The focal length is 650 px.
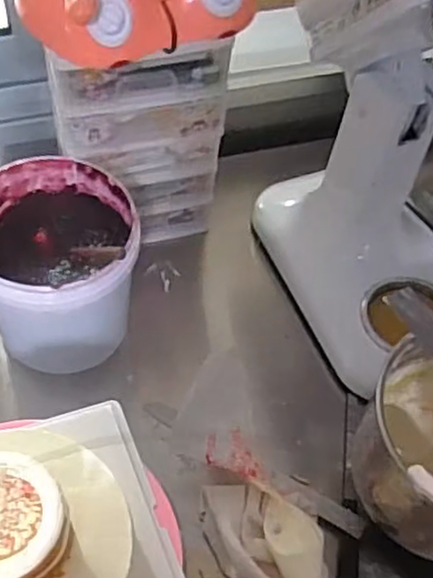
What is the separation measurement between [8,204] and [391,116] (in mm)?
458

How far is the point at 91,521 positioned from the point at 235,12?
0.530 meters

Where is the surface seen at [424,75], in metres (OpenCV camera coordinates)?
(0.221, -0.220, 0.780)

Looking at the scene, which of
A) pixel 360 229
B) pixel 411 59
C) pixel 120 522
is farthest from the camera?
pixel 360 229

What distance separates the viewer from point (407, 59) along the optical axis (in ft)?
2.561

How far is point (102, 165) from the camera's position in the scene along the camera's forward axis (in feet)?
2.697

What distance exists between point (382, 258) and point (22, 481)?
0.613 metres

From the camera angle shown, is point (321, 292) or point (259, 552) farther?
point (321, 292)

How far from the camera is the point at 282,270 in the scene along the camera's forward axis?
0.950 meters

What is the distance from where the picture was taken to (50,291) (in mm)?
717

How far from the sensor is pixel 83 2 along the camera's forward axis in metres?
0.630

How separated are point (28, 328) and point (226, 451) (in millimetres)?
275

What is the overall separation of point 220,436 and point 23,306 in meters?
0.270

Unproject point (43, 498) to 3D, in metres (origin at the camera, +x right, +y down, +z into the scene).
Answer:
(-0.128, 0.155, 0.453)

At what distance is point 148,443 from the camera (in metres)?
0.858

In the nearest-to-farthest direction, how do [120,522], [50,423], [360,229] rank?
[120,522] < [50,423] < [360,229]

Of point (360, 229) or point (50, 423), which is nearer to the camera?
point (50, 423)

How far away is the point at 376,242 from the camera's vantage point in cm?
90.4

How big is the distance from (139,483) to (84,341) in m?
0.243

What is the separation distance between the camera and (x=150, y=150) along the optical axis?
2.771 feet

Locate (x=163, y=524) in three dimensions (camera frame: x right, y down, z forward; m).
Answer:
(-0.050, 0.223, 0.585)

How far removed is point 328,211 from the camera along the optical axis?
35.09 inches
